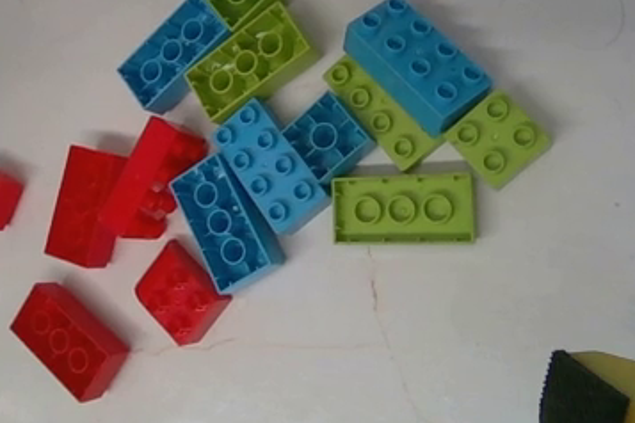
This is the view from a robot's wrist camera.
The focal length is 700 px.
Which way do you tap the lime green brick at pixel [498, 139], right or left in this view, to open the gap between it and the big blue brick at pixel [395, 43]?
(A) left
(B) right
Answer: (B)
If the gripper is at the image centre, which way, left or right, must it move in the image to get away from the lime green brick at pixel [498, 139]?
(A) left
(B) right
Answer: (A)
